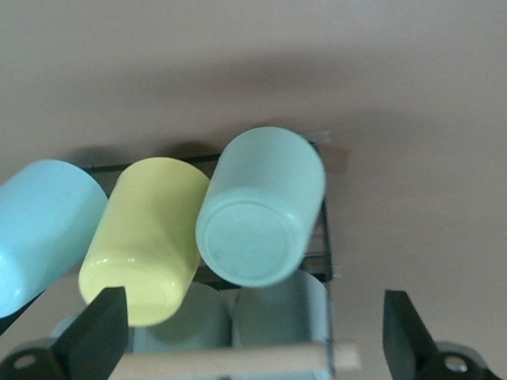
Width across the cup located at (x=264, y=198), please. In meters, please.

Approximately 0.059 m.

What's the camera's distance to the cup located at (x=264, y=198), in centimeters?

Approximately 21.6 cm.

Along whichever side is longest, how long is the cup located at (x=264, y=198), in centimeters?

Approximately 9.4 cm.

